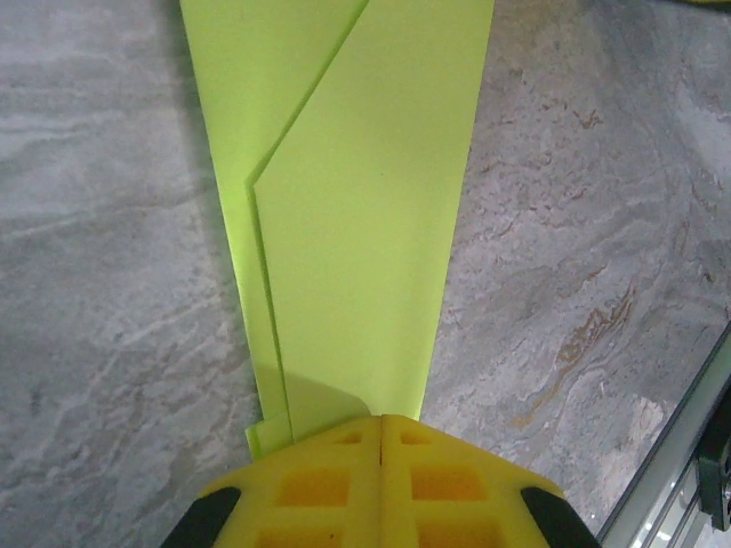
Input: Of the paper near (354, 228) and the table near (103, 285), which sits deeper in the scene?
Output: The paper, I'd say.
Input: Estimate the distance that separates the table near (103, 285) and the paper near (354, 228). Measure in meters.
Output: They're about 0.041 m apart.
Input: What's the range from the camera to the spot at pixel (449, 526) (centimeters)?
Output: Approximately 5.8 cm.
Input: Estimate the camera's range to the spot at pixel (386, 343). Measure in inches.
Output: I'd say 3.6 in.
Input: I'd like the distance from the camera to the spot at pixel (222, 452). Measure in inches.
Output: The camera is 3.0 in from the spot at pixel (222, 452).
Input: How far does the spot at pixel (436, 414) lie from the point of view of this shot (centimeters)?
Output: Depth: 10.7 cm.
